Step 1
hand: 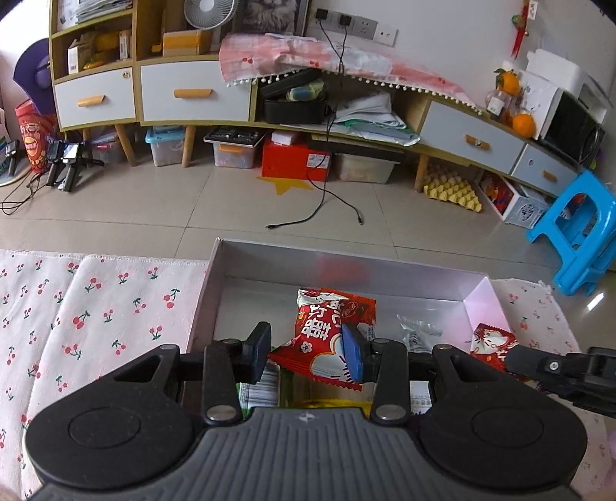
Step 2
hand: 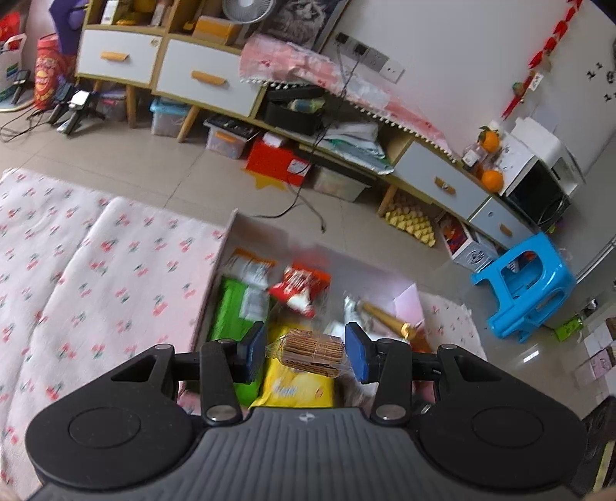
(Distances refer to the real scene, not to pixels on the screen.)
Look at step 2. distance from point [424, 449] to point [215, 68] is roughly ninety-nine centimetres
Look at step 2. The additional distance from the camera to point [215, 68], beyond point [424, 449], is sixty-eight centimetres.
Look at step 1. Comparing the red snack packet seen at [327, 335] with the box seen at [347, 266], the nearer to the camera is the red snack packet.
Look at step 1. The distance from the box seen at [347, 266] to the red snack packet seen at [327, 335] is ten centimetres.
